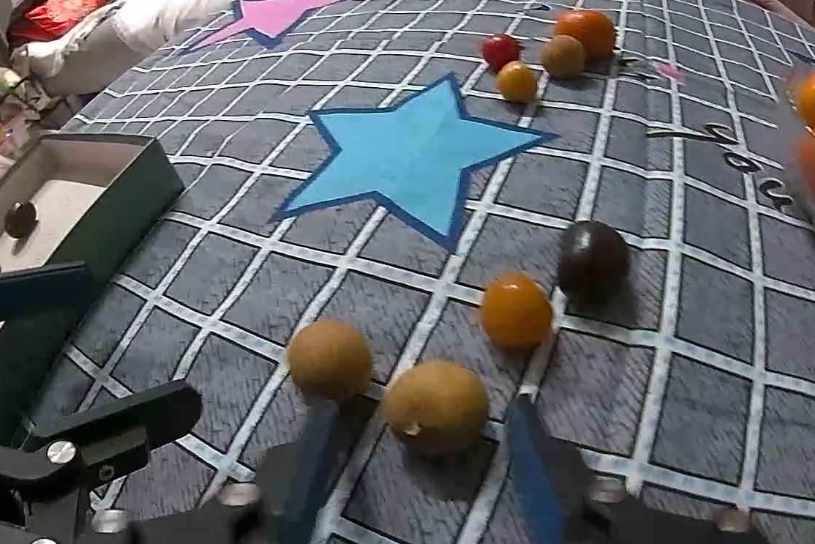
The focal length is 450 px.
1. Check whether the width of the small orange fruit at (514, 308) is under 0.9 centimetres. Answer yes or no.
No.
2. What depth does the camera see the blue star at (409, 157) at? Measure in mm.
Its depth is about 201 millimetres.
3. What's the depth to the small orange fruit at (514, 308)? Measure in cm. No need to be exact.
It's 13 centimetres away.
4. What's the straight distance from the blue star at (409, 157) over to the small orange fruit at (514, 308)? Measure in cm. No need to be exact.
That's roughly 10 centimetres.
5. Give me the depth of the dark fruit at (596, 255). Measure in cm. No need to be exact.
Depth: 13 centimetres.
